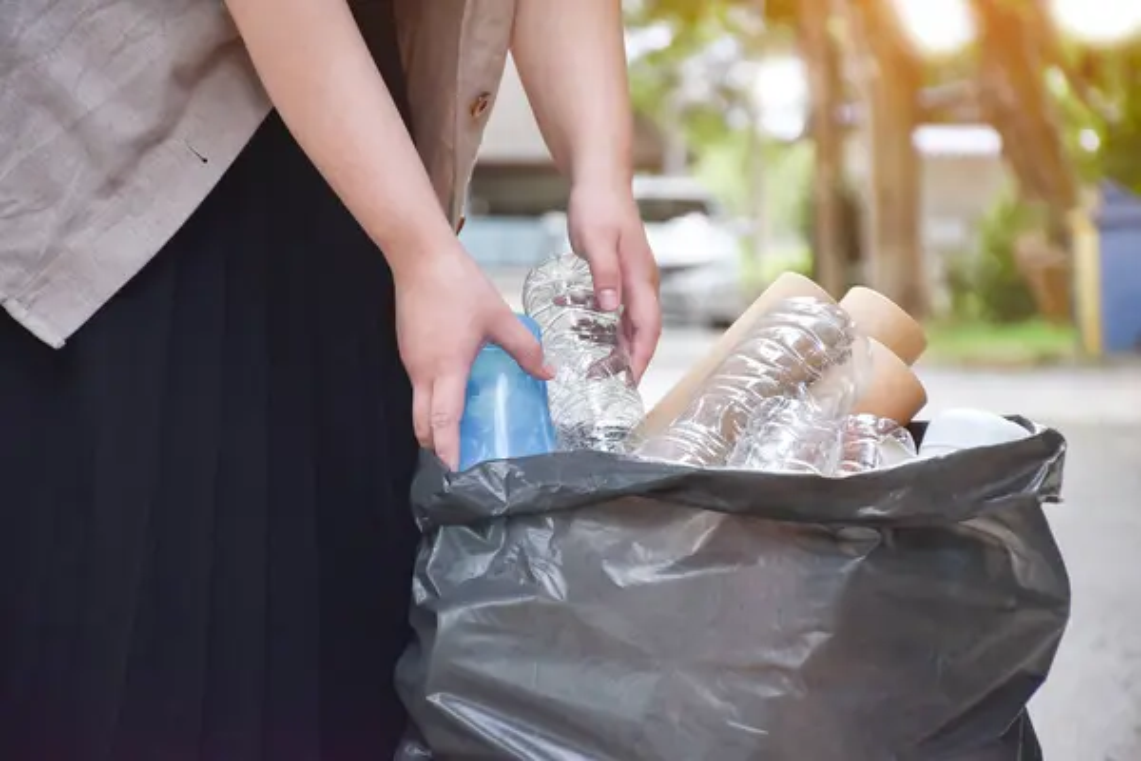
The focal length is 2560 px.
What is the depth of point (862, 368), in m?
1.911
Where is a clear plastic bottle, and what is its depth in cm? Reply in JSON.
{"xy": [769, 373], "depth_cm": 183.9}
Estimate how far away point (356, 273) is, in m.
1.875
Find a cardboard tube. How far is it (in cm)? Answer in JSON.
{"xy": [723, 351], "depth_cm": 191.5}
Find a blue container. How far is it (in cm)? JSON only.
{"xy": [504, 409], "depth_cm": 174.6}
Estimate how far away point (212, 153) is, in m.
1.734
